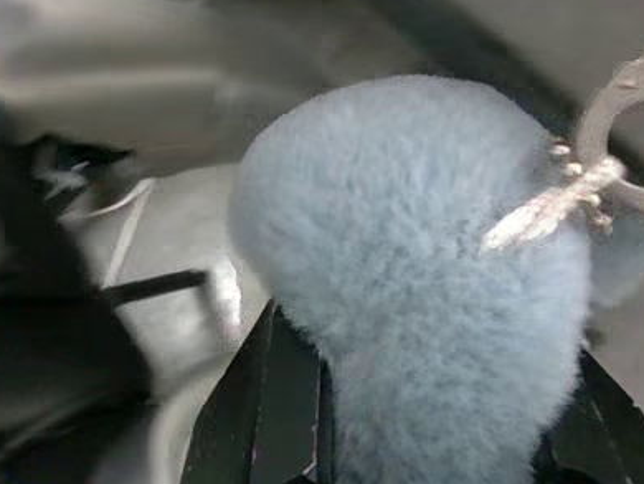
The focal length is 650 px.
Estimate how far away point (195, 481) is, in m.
0.07
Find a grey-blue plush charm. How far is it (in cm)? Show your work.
Location: (372, 194)
Endpoints: (241, 253), (566, 404)
Apparent size = sqrt((566 - 241)**2 + (404 - 253)**2) = 358 px
Actual size ~ 4.0 cm
Depth = focal length * actual size / apparent size = 650 * 4.0 / 358 = 7.3 cm
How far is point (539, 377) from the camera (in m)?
0.07
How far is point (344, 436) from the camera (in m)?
0.07
